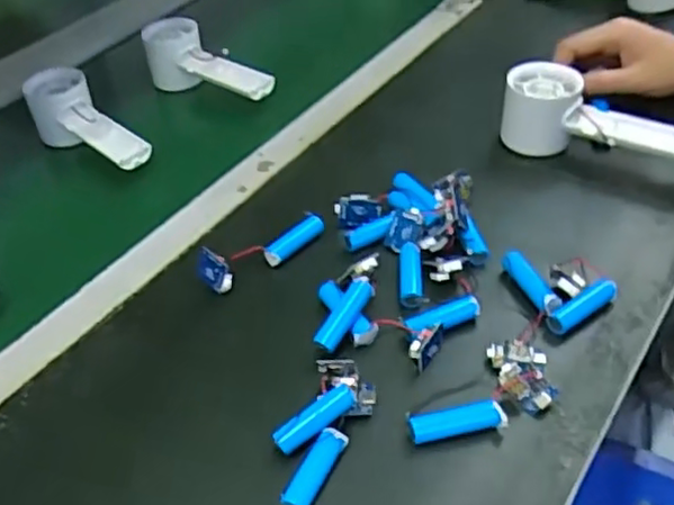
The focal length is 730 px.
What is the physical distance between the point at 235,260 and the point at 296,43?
0.475 metres

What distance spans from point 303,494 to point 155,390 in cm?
11.5

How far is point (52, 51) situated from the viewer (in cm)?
85.4

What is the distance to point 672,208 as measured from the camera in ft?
1.840

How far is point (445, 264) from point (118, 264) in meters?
0.233

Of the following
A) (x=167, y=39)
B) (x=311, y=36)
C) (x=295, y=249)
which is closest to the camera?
(x=295, y=249)

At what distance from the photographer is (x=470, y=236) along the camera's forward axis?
52.1cm

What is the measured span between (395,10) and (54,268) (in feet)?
1.819

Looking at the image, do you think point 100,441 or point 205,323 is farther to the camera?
point 205,323

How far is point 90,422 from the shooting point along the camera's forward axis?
16.39 inches

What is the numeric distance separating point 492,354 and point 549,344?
0.041 m

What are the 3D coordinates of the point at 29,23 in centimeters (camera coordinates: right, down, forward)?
(-78.8, -59.0, 182.5)

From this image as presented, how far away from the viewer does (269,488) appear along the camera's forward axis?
395mm

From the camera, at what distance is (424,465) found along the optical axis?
40.9 centimetres

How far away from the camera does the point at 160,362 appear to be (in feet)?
1.484

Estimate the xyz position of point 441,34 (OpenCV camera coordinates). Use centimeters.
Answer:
(11.1, -23.3, 79.8)

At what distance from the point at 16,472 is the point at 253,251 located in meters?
0.219

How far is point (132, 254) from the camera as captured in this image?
0.532 metres

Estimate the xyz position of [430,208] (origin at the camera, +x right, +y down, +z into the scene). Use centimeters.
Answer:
(6.8, -3.2, 54.7)

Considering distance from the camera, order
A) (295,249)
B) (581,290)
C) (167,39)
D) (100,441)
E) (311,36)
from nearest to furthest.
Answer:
1. (100,441)
2. (581,290)
3. (295,249)
4. (167,39)
5. (311,36)

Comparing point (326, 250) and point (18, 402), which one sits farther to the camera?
point (326, 250)

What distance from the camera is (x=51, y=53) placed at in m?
0.848

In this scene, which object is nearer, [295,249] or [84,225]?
[295,249]
